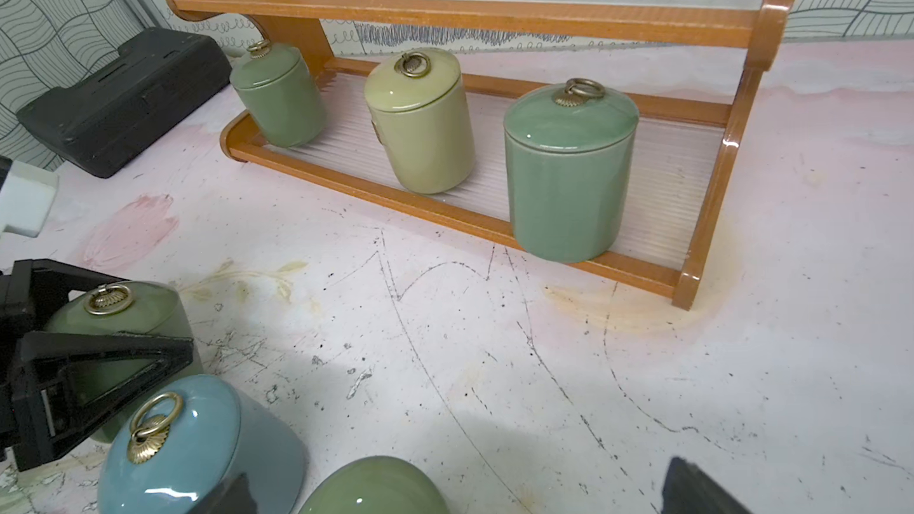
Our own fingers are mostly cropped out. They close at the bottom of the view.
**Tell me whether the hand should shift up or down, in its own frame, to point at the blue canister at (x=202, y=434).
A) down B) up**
A

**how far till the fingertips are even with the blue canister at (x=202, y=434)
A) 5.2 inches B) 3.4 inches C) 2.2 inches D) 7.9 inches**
B

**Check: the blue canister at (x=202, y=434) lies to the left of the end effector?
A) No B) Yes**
B

